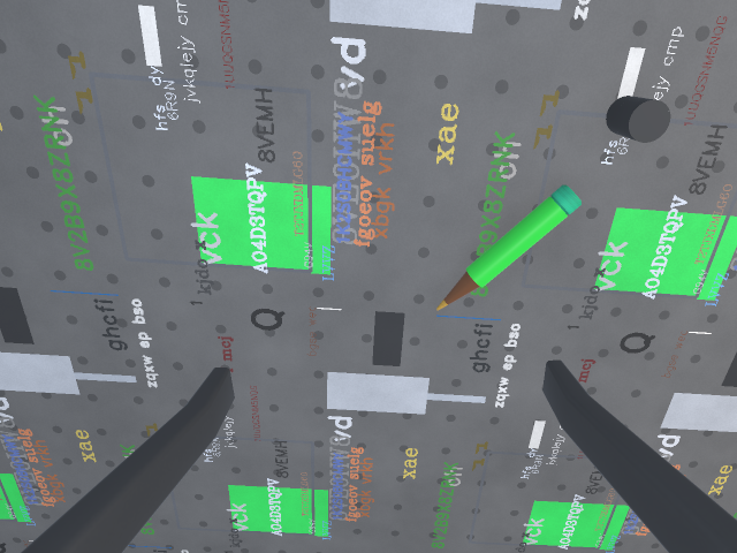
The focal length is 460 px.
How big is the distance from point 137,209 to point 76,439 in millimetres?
170

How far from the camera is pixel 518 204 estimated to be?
0.23 metres

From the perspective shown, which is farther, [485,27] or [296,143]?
[296,143]

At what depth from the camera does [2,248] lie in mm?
254

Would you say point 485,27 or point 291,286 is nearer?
point 485,27

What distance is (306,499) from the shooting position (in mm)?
323

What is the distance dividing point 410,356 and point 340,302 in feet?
0.17

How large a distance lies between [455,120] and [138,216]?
6.43 inches

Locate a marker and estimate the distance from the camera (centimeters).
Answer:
(515, 242), 22.0 centimeters

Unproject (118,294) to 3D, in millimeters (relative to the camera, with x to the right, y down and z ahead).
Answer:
(-135, 10, 262)

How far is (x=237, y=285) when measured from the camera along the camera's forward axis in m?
0.25

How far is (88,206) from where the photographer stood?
0.791 feet

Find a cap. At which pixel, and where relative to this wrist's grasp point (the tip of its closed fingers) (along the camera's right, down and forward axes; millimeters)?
(638, 118), offset (103, -100, 27)

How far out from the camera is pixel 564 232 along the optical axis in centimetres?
22.9

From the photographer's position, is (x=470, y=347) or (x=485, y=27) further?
(x=470, y=347)

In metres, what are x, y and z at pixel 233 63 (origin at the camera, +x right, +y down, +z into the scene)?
(-0.059, -0.093, 0.208)

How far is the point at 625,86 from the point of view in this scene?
19.8cm

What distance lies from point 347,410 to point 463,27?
0.713ft

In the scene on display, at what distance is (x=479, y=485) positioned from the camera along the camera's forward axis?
0.31 m
